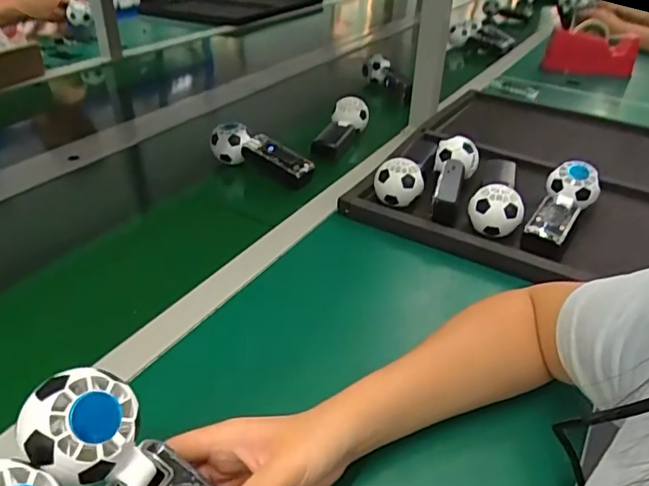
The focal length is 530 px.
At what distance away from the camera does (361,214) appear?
0.685 metres

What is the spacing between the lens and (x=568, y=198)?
0.697m

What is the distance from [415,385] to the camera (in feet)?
1.345

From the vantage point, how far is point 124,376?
1.534ft

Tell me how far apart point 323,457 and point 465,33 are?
152.8 cm

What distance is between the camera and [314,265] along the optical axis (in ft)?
1.999

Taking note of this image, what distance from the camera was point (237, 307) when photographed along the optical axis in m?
0.527

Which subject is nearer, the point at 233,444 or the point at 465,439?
the point at 233,444

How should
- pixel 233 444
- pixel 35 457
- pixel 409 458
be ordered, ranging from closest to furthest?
pixel 35 457, pixel 233 444, pixel 409 458

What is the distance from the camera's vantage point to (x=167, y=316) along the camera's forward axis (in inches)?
20.45

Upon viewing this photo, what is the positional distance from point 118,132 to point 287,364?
2.436 ft

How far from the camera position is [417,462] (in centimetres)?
40.0

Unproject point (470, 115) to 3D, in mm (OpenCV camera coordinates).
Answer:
(286, -249, 1038)

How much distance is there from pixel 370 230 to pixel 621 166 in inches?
17.52

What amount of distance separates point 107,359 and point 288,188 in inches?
15.25

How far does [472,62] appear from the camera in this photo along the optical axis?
1615 mm

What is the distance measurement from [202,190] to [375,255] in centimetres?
37.3

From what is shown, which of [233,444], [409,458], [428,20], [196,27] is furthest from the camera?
[196,27]

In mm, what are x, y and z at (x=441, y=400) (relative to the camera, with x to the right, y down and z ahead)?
(92, 124, 421)

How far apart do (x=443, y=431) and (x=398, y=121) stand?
0.788 metres

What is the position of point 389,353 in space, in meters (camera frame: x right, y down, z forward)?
(0.071, 0.121, 0.584)

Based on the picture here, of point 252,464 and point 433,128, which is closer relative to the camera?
point 252,464

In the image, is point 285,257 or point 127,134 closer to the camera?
point 285,257
